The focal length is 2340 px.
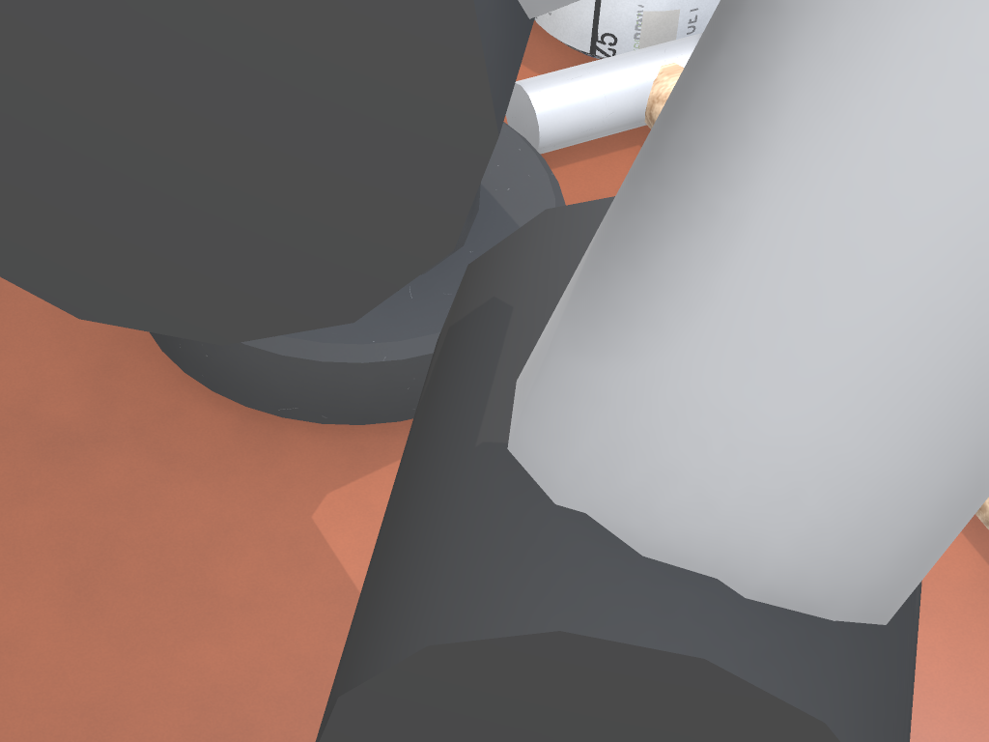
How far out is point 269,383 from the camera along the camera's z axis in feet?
2.359

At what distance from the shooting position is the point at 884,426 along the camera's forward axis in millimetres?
351

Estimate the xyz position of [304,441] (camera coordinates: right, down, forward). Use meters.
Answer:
(-0.059, 0.022, 0.727)

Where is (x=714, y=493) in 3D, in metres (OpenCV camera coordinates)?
(0.035, 0.019, 0.370)

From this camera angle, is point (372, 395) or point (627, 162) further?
point (627, 162)

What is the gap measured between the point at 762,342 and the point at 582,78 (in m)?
0.485

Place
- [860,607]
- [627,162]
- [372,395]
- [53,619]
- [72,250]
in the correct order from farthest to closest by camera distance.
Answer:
[627,162] > [372,395] > [53,619] > [860,607] > [72,250]

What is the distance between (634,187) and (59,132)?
0.304 feet

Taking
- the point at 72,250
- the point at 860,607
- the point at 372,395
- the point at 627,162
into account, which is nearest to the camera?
the point at 72,250

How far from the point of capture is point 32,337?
2.467ft

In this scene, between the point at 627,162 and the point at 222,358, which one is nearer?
the point at 222,358

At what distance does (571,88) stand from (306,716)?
270 millimetres

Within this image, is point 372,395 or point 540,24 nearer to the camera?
point 372,395

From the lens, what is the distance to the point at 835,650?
0.386 meters

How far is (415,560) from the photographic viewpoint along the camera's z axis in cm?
40.4

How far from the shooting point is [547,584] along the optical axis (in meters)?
0.381

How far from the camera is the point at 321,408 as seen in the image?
0.722 m

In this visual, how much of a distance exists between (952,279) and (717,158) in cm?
4.0

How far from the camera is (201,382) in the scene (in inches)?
28.96

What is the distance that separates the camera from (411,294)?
0.726 m

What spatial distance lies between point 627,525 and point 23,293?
1.392 ft

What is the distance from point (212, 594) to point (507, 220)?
6.29 inches

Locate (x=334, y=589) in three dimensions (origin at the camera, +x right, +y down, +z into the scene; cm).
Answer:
(-4.7, 6.4, 68.5)
